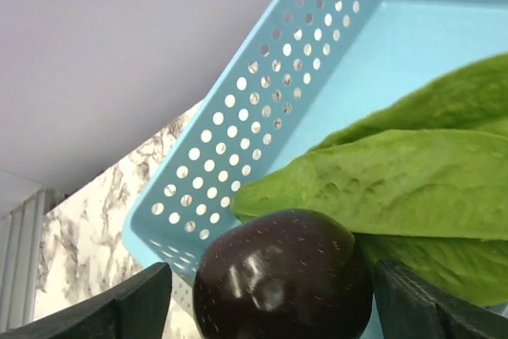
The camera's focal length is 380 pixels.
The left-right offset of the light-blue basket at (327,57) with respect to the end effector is 4.1 cm to the right.
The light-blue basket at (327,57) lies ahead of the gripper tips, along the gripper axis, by 21.7 cm.
